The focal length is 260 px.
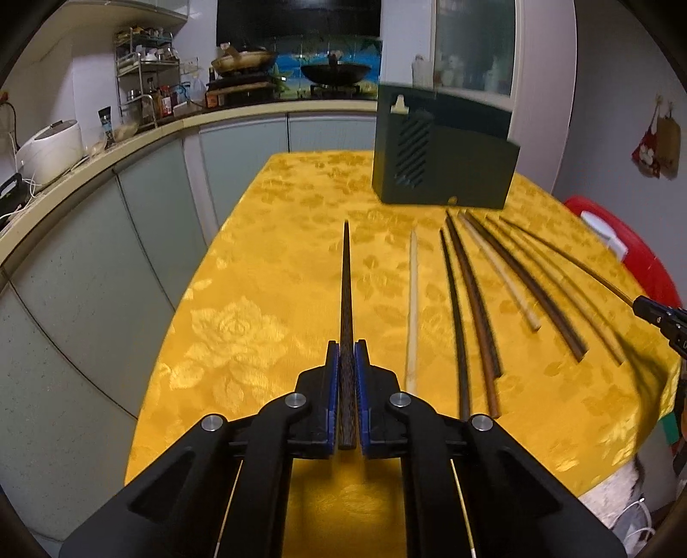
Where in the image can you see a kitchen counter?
(122,152)

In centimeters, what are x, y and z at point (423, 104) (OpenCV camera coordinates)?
(9.4, -21.1, 24.7)

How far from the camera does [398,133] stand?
0.273 m

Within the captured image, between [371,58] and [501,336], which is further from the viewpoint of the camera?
[371,58]

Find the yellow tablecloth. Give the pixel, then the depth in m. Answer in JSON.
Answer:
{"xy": [266, 266], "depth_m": 0.235}

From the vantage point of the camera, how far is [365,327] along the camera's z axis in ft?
0.610

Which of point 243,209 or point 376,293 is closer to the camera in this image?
point 376,293

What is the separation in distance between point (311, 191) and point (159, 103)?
1230mm

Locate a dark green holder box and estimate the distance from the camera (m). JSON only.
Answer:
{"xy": [442, 168], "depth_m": 0.305}

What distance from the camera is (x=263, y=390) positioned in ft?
0.482

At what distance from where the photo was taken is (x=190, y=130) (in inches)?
31.02

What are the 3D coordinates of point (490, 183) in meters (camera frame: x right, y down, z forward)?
(0.215, -0.148, 0.322)

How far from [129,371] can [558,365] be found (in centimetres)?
85.5

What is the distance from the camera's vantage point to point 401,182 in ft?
1.040

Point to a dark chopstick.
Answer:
[346,292]

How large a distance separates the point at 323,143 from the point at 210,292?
89.4 cm

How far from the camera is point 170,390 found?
5.42 inches

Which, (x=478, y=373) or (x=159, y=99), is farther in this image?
(x=159, y=99)

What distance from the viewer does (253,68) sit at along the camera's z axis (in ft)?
2.673

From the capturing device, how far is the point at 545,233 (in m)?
0.315

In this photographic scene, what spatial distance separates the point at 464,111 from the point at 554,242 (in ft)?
0.756
